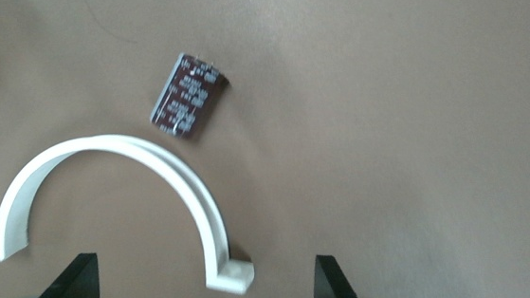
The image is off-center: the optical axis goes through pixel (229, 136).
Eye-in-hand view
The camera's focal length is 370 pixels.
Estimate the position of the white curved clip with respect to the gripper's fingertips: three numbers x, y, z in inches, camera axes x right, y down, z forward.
(0.4, 1.0, 2.6)
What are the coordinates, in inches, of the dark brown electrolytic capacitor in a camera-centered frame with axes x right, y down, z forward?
(-0.8, -1.1, 8.4)
